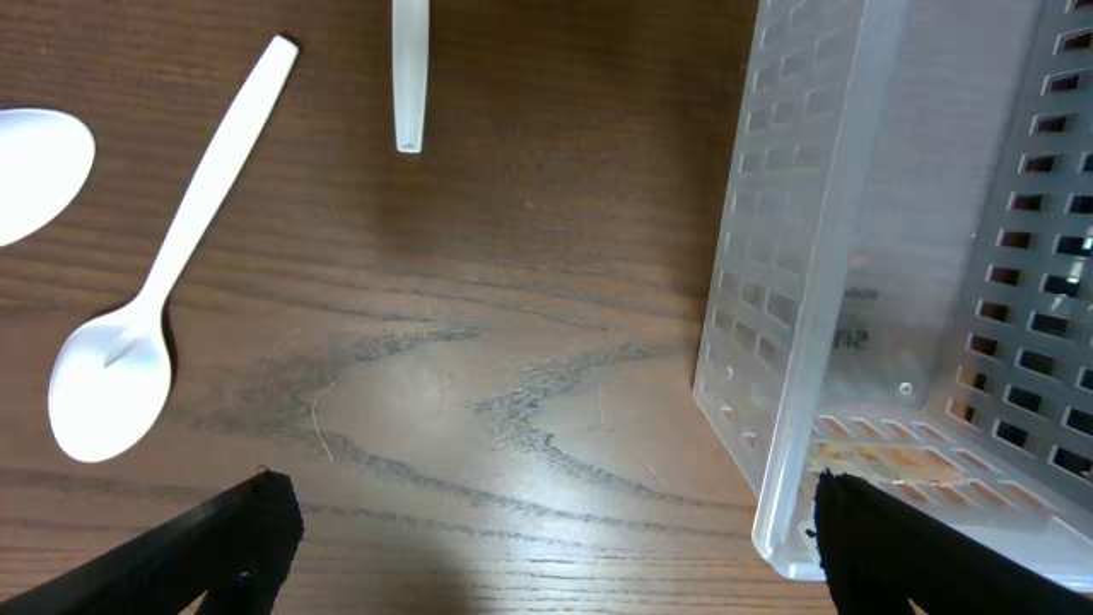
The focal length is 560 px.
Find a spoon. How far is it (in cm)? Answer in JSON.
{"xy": [46, 142], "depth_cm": 17.6}
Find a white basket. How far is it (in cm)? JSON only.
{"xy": [905, 246], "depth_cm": 21.3}
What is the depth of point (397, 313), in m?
0.201
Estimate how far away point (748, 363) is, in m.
0.162
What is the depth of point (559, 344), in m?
0.209
